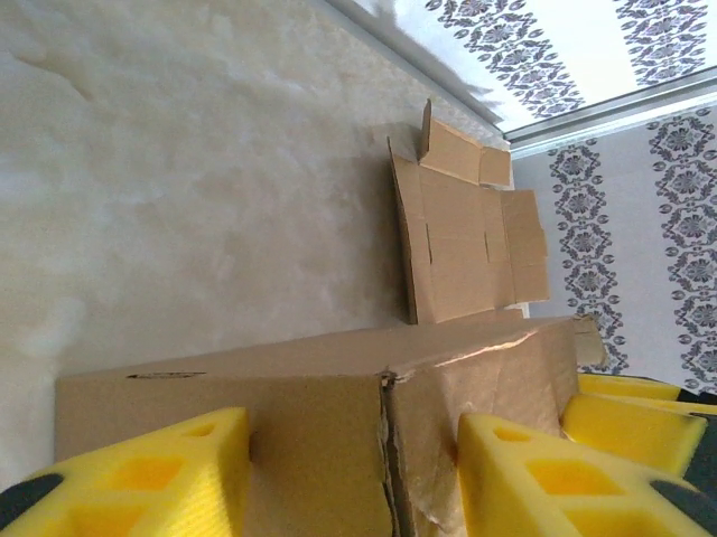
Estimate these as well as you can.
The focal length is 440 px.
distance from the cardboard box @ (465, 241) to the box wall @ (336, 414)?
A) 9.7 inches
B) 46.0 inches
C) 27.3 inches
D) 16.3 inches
D) 16.3 inches
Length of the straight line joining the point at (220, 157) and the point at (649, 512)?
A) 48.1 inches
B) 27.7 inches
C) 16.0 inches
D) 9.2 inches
D) 9.2 inches
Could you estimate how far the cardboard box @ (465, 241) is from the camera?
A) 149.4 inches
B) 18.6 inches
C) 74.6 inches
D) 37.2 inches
B) 18.6 inches
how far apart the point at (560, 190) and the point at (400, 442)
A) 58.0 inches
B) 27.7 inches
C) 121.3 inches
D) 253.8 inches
B) 27.7 inches
